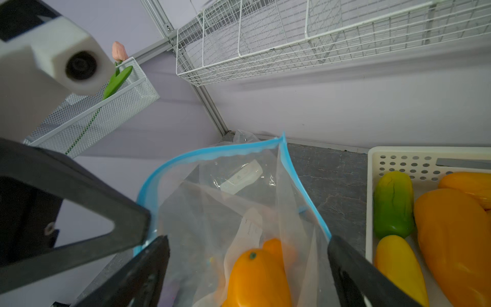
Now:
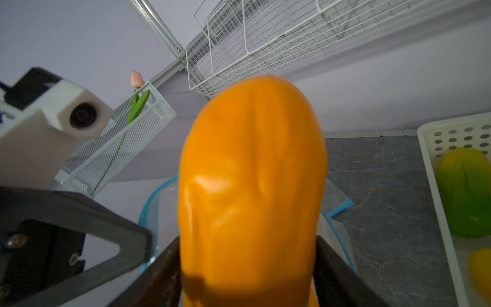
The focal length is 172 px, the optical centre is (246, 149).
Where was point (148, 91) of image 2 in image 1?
[130, 67]
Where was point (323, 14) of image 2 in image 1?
[309, 41]
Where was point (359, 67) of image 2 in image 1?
[336, 87]
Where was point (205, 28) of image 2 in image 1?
[200, 15]
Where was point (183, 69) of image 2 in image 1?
[171, 50]
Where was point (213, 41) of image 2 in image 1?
[207, 30]
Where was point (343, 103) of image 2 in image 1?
[319, 116]
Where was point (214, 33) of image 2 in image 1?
[208, 23]
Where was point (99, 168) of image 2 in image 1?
[67, 140]
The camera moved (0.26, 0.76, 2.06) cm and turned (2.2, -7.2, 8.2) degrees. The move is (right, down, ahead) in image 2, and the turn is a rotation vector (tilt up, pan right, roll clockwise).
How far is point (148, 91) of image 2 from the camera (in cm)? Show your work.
Match in image 1: (130, 67)
Lens distortion: small
With the camera's turn undone = (130, 67) rotated by (-2.2, 7.2, -8.2) degrees = (152, 95)
Disparity in x = 152 - 148 = 4 px, too small to triangulate
Estimated depth ≈ 46.3 cm
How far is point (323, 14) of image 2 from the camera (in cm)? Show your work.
Match in image 1: (309, 41)
Lens distortion: small, but non-square pixels can throw off triangulation
Estimated depth ≈ 18.9 cm
